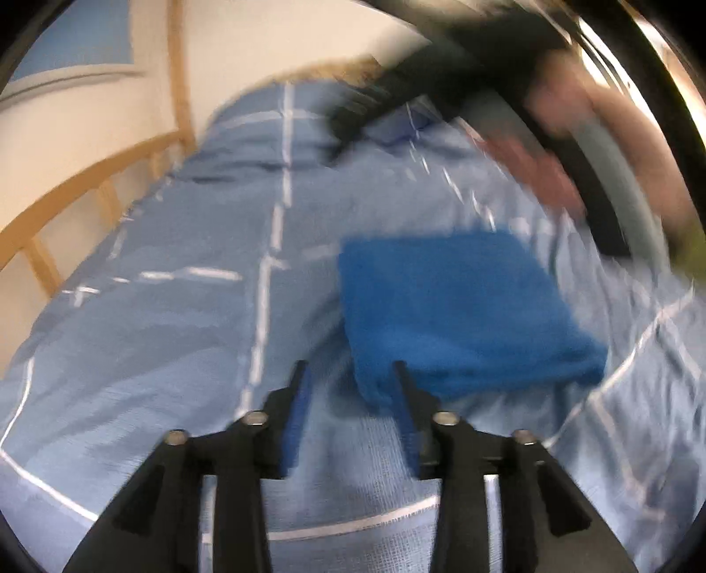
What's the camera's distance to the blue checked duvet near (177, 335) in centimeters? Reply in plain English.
About 23.0 cm.
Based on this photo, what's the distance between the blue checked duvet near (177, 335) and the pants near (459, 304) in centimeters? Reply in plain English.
25.9 cm or so.
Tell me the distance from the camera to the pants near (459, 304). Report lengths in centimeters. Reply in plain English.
Close to 19.2 cm.
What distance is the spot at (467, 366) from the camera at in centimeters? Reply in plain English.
Looks like 16.6 cm.
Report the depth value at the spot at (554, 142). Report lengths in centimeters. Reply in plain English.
That's 7.8 cm.
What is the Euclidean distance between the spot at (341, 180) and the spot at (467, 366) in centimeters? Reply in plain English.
Approximately 43.2 cm.
